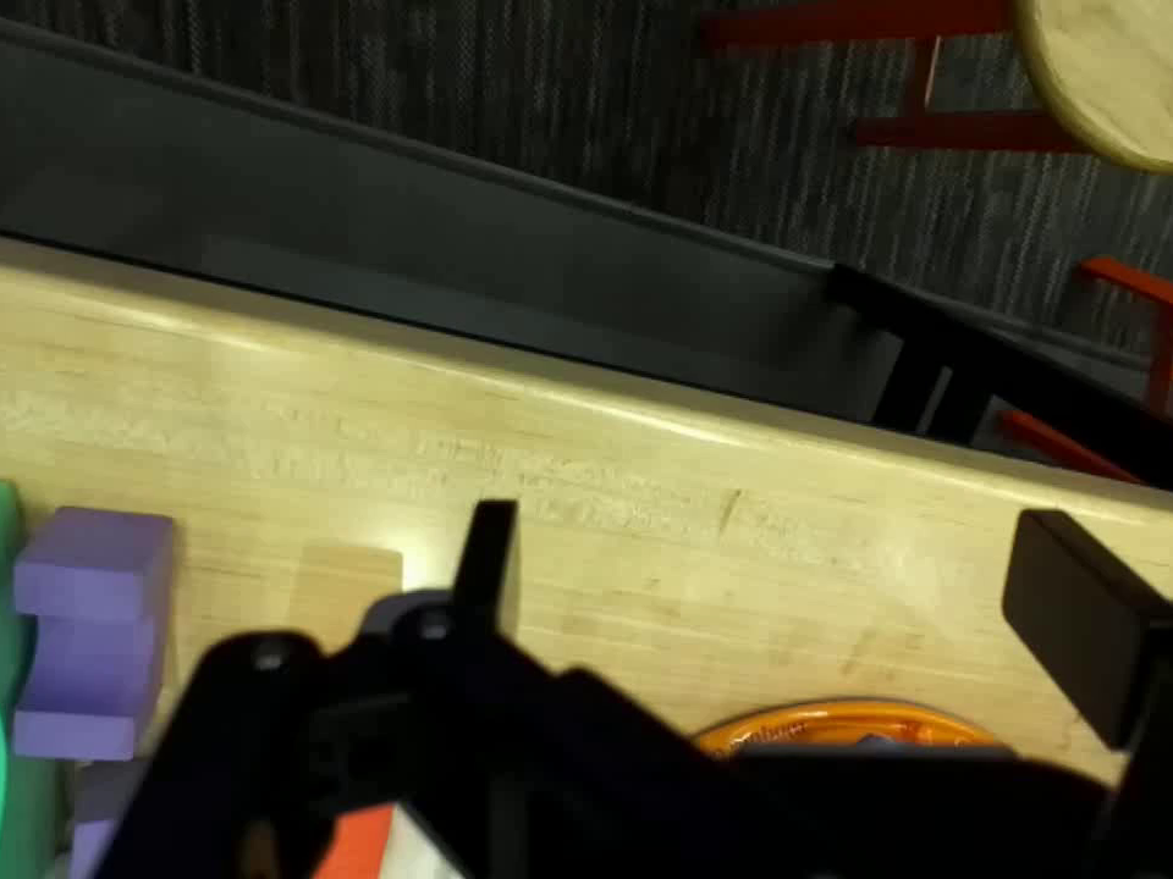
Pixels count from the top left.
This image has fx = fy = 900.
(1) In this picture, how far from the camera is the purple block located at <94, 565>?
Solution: 28.7 cm
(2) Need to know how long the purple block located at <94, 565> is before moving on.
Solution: 8.4 cm
